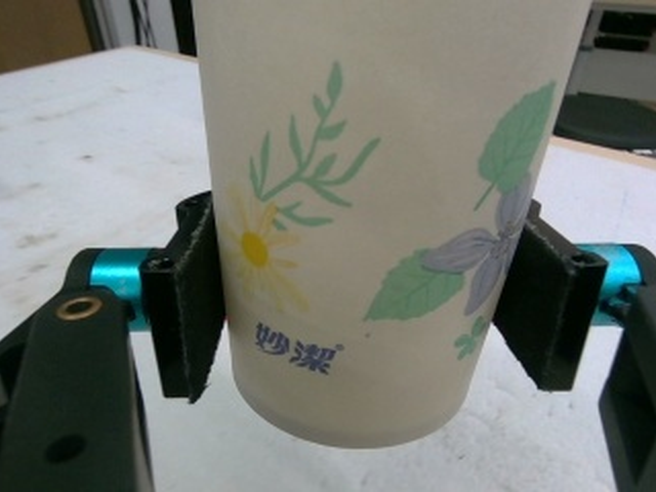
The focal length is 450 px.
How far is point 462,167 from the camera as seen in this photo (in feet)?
0.210

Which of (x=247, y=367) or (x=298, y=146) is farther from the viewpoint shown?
(x=247, y=367)

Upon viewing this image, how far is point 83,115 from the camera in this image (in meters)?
0.430

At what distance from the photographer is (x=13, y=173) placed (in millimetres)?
333

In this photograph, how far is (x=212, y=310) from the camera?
8.8cm

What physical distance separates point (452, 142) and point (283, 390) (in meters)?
0.056

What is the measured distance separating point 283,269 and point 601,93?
1.884 metres

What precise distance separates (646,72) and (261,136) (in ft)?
6.151

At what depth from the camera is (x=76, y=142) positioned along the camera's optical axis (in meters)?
0.380

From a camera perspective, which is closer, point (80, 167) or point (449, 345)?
point (449, 345)

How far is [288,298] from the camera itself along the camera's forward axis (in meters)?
0.076

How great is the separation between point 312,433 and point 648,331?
0.201ft

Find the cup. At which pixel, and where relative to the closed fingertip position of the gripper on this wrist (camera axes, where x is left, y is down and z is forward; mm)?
(384, 206), offset (-2, -12, -47)

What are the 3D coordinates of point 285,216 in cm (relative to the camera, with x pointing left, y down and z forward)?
(0.7, -0.5, 6.9)

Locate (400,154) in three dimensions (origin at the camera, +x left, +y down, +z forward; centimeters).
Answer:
(-1.0, -1.3, 6.2)

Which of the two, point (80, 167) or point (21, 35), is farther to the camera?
point (21, 35)

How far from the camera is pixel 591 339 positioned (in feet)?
0.681

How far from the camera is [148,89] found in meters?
0.496
